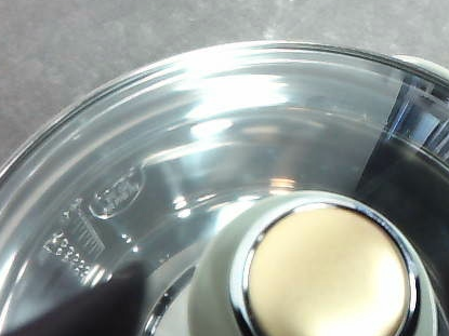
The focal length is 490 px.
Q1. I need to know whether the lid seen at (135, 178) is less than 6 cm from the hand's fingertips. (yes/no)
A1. No

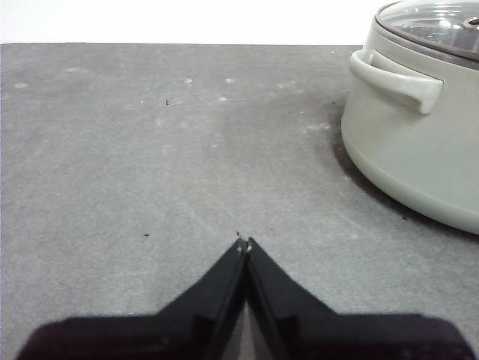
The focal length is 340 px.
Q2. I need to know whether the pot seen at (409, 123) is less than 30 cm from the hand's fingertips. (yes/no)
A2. Yes

